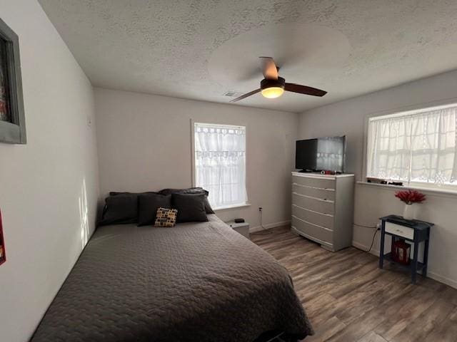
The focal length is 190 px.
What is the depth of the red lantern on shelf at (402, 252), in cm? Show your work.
Opposite edges: (401, 239), (401, 264)
Physical span ≈ 31.8 cm
Apparent span = 264 − 239 = 25 px
Distance from the camera = focal length × physical span / apparent span = 190 × 31.8 / 25 = 241.7 cm
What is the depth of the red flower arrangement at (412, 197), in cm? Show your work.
Opposite edges: (395, 196), (426, 197)
Physical span ≈ 38.1 cm
Apparent span = √((426 − 395)² + (197 − 196)²) = 31 px
Distance from the camera = focal length × physical span / apparent span = 190 × 38.1 / 31 = 233.5 cm
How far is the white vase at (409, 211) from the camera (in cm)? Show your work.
Opposite edges: (409, 203), (409, 219)
Physical span ≈ 20.5 cm
Apparent span = 219 − 203 = 16 px
Distance from the camera = focal length × physical span / apparent span = 190 × 20.5 / 16 = 243.4 cm
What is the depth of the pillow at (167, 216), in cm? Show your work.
Opposite edges: (155, 217), (176, 217)
Physical span ≈ 26.2 cm
Apparent span = 176 − 155 = 21 px
Distance from the camera = focal length × physical span / apparent span = 190 × 26.2 / 21 = 237.0 cm
